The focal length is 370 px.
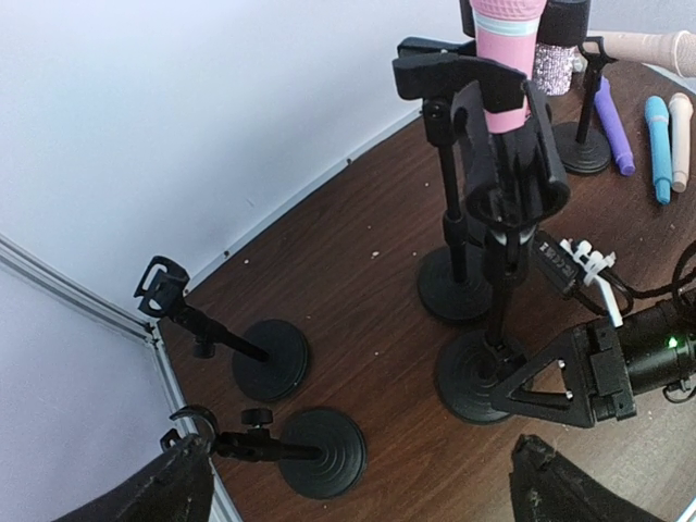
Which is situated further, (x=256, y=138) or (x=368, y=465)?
(x=256, y=138)

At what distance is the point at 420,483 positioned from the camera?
357mm

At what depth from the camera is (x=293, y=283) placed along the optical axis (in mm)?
529

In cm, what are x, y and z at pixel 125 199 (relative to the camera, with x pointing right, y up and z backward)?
(-33.4, 10.4, -44.9)

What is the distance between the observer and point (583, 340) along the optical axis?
199mm

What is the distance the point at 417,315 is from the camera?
452 millimetres

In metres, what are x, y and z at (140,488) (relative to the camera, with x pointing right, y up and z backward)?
(-0.047, -0.047, -0.061)

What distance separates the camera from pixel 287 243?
1.864ft

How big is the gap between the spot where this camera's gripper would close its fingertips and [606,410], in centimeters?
17.6

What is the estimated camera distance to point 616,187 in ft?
1.463

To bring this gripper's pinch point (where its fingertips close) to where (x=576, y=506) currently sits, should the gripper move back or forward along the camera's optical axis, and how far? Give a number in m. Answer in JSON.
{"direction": "back", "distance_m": 0.036}

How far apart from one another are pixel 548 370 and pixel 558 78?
30.5cm

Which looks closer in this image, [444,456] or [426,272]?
[444,456]

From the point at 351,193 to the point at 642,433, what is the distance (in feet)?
1.741

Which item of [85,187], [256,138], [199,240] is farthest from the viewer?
[199,240]

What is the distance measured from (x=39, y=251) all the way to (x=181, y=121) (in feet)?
0.949

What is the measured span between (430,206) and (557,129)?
255 mm

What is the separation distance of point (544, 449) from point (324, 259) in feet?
1.541

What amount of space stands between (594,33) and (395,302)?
1.412 feet

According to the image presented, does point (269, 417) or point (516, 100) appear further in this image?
point (269, 417)

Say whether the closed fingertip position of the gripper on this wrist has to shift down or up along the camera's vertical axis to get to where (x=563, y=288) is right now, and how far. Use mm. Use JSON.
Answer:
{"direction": "up", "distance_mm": 41}

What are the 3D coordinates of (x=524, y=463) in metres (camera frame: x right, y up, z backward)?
(0.046, -0.053, -0.084)

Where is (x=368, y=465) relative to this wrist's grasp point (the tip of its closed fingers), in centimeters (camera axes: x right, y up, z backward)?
(1.1, -17.0, -28.9)

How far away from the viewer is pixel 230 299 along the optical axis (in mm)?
551

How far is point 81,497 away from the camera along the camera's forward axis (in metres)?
0.256

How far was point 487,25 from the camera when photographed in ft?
0.490

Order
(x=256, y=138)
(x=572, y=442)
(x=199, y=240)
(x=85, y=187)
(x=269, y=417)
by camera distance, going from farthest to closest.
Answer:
(x=199, y=240) > (x=256, y=138) > (x=85, y=187) > (x=572, y=442) > (x=269, y=417)
